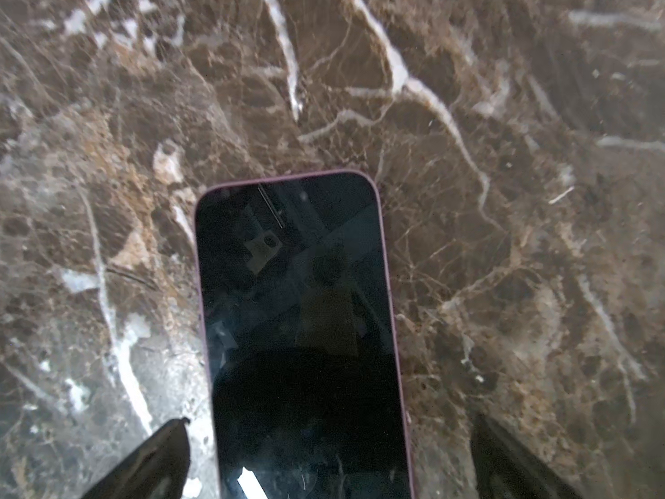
How far must the end effector travel sideways and vertically to aim directly at the phone at pixel <295, 321> in centimeters?

left: 1.2, then up: 1.4

Quick check: fingertips to the phone at pixel <295, 321>, along the approach axis, how far in centimeters?

3.5

